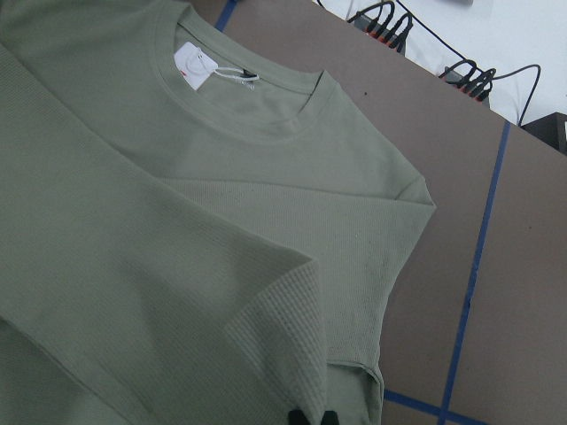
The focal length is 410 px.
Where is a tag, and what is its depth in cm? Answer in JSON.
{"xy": [193, 64], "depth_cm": 42.8}
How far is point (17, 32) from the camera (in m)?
0.373
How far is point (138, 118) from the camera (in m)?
0.398
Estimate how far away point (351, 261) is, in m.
0.454
